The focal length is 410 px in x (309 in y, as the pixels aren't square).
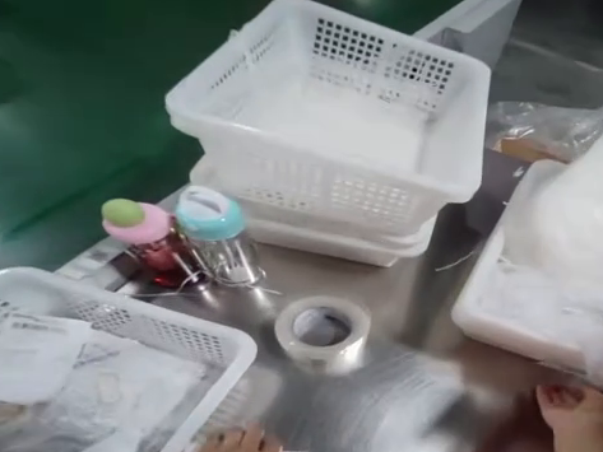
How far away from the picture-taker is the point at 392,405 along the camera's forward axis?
0.475 metres

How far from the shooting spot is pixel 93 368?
544 millimetres

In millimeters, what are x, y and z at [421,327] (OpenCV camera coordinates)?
(207, 233, 680)

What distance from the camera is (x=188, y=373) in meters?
0.542

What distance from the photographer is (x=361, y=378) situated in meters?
0.518

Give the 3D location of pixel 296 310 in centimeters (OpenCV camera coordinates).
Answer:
(-1.1, 14.7, 54.9)

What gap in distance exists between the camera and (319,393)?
514mm

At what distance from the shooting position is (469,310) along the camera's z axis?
0.428 meters

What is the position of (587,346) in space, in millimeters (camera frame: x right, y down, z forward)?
(299, 159, 353)

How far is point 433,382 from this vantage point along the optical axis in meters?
0.493

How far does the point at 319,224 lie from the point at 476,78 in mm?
367

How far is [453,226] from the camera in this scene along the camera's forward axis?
30.57 inches

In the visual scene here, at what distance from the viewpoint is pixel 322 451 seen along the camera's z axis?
0.442 meters
